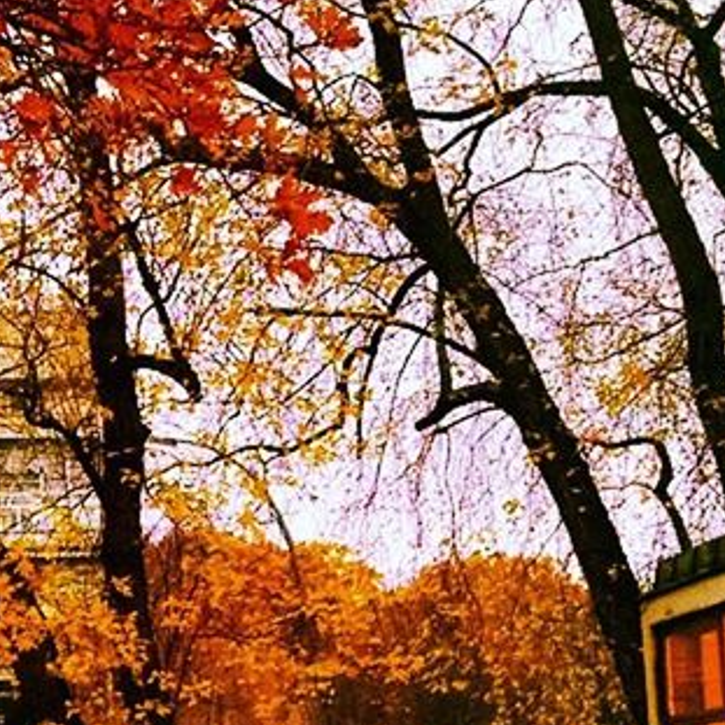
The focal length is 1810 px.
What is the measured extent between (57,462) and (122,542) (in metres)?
2.71

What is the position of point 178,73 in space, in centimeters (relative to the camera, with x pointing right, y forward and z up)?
(-90, 894, 141)

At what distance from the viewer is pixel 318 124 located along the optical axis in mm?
14594

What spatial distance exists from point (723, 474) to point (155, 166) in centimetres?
517

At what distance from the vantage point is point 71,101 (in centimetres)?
1079

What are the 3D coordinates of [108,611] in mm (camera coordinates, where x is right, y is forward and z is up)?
(-2164, 15461, -2128)

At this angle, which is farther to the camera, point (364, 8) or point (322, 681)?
point (322, 681)

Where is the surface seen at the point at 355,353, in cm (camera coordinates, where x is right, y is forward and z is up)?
(-6, 1627, 8)

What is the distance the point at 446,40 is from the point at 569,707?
11278 mm

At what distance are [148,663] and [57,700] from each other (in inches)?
32.0

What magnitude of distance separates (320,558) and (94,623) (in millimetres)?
3561

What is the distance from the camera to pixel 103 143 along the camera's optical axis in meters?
12.8

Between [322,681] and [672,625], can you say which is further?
[322,681]

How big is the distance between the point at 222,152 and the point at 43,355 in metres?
3.71

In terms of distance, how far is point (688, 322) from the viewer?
15.0 m

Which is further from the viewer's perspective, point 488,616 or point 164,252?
point 488,616

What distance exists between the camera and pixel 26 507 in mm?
18906

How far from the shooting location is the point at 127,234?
1503cm

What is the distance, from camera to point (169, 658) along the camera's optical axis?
54.2 feet

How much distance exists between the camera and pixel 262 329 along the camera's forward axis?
52.9 ft

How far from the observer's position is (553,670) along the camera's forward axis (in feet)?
75.5
